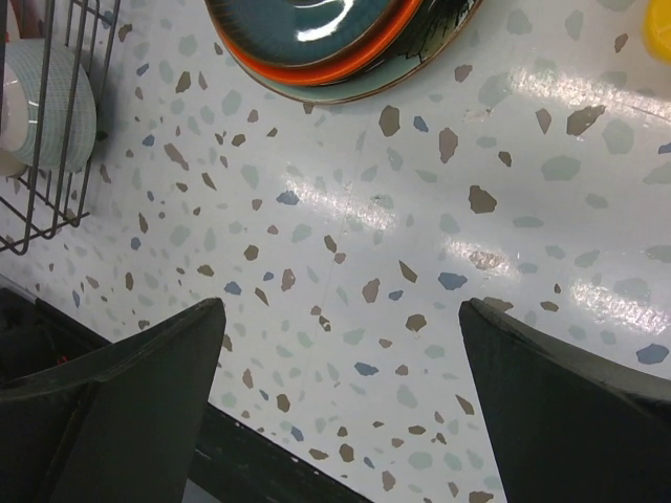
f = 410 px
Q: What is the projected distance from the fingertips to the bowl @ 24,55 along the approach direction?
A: 23.8 cm
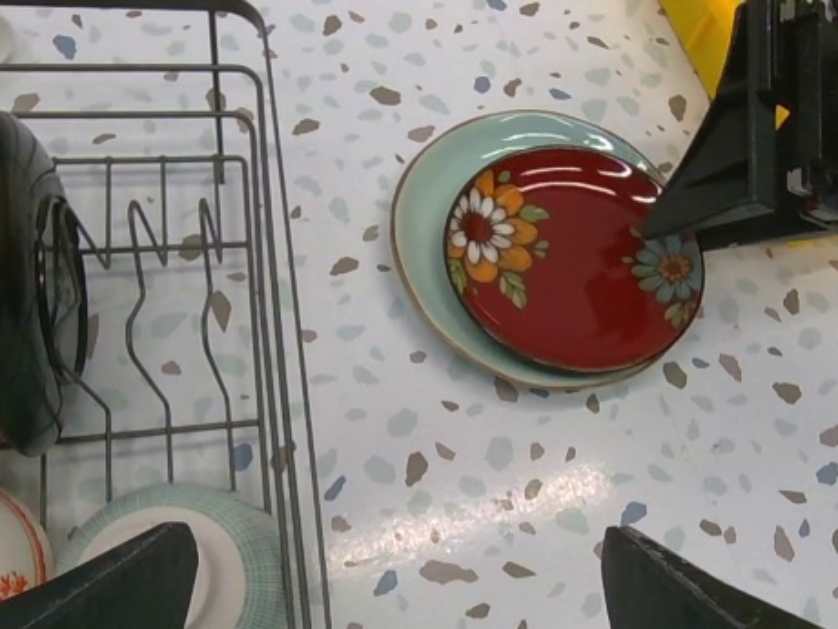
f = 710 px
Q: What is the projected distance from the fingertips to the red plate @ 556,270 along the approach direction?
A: 27.9 cm
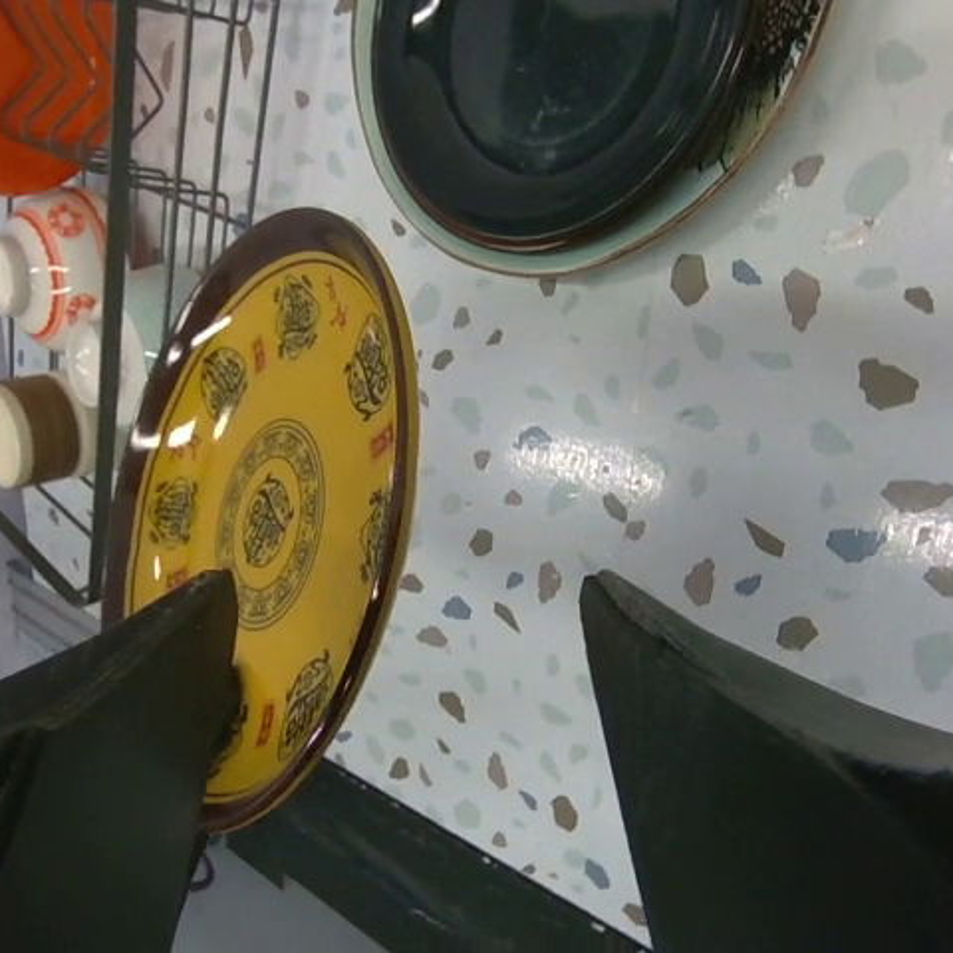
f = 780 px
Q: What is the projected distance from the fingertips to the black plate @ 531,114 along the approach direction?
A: 21.4 cm
